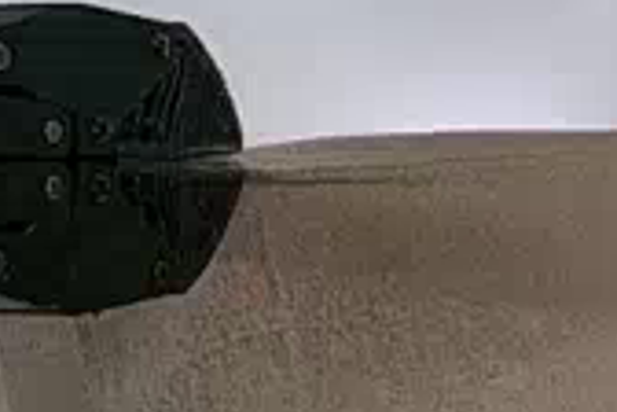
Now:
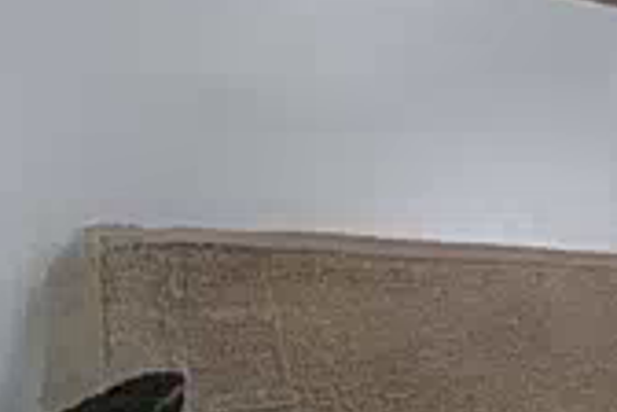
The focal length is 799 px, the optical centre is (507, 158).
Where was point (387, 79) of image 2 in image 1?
out of view
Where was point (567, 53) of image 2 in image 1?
out of view
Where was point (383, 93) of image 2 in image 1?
out of view
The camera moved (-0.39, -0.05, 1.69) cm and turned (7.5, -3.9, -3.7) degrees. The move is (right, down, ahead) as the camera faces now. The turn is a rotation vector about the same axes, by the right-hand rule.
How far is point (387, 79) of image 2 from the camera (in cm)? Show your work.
Same point in image 1: out of view, so can't triangulate
Depth ≈ 39.6 cm
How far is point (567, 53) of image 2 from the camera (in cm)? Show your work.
Same point in image 1: out of view, so can't triangulate
Depth ≈ 48.7 cm
